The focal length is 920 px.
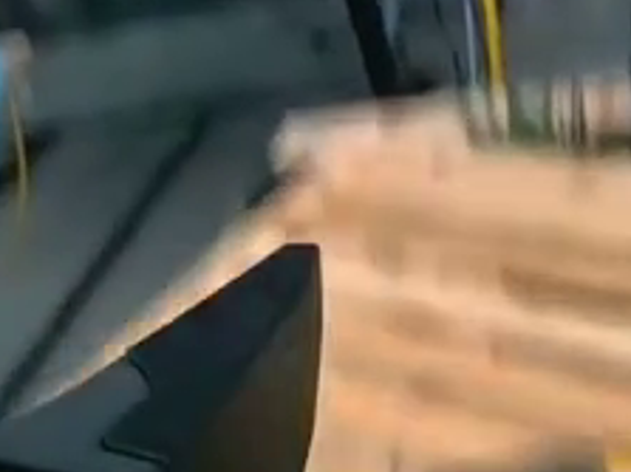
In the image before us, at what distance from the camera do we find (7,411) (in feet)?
6.12

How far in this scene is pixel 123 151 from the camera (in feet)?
8.88

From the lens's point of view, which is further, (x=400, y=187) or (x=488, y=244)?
(x=400, y=187)

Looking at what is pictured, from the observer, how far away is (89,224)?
2.40 metres

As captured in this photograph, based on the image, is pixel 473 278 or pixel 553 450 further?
pixel 473 278

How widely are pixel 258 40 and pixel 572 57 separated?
48.64 inches

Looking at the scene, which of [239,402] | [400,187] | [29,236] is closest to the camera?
[239,402]

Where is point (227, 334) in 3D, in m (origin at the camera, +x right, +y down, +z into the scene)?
(-0.007, 0.008, 0.082)

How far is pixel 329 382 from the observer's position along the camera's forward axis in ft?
1.00

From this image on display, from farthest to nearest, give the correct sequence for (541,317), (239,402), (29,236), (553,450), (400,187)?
(29,236), (400,187), (541,317), (553,450), (239,402)

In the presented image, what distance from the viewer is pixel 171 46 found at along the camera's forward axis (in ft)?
10.97

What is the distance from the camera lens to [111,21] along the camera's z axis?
11.124ft

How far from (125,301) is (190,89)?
1.08 metres

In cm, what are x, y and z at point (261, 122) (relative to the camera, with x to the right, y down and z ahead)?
(-14.8, -32.2, 258.8)

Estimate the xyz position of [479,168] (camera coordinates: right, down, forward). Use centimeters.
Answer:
(7.0, -2.9, 38.2)

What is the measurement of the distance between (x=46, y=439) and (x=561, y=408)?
0.22 metres

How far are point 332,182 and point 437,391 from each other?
145 millimetres

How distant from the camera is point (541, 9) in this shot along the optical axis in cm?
256.6

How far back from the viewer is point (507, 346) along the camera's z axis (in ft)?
0.96

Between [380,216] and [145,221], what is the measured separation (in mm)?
1993

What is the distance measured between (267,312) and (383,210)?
0.29 meters

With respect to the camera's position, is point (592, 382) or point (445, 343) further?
point (445, 343)

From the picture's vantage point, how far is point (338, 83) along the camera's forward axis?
264.5cm
